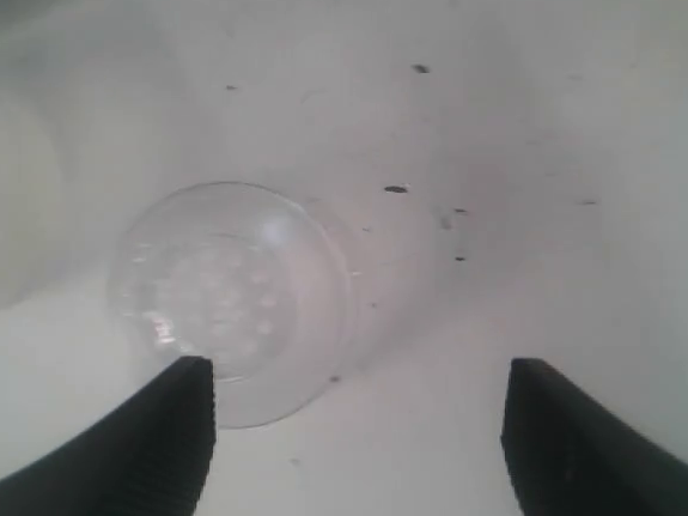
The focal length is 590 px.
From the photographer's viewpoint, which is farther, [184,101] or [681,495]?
[184,101]

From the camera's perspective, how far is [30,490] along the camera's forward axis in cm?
7.2

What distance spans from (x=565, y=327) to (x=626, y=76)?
0.360 feet

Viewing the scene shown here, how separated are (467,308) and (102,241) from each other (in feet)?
0.473

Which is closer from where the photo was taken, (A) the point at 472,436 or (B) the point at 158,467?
(B) the point at 158,467

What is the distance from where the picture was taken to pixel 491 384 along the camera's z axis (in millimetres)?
236

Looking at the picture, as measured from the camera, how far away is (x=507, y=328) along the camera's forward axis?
9.37 inches

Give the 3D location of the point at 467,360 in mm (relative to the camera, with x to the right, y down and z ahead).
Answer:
(49, 41, 236)

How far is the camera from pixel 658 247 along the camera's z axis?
24.5 centimetres

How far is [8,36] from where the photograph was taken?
0.742 feet

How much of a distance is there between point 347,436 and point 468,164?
0.118 meters

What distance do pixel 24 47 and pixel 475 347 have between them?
211mm

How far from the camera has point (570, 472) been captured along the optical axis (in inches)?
3.55

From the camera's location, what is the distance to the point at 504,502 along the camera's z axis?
0.766ft

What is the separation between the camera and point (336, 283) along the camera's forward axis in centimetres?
23.2

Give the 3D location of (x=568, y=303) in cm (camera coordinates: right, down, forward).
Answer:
(9.1, 1.8, 24.0)

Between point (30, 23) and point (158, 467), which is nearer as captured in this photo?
point (158, 467)

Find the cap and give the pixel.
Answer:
(227,296)
